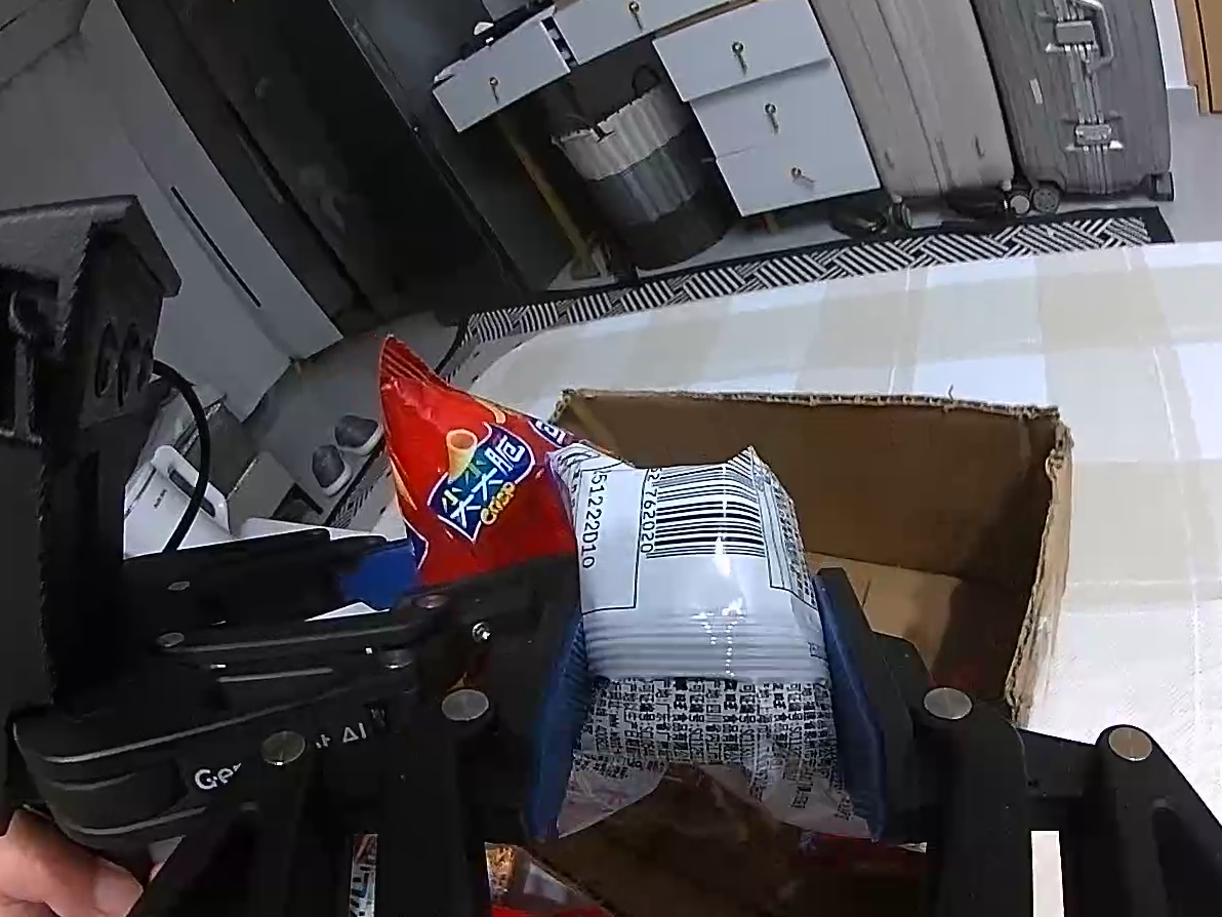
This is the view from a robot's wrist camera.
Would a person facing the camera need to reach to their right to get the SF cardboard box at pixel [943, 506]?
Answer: no
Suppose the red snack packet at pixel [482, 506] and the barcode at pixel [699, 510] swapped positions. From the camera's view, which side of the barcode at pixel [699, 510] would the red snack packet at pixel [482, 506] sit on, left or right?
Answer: right
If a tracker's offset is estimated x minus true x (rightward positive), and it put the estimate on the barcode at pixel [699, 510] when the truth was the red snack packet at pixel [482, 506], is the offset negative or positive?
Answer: positive
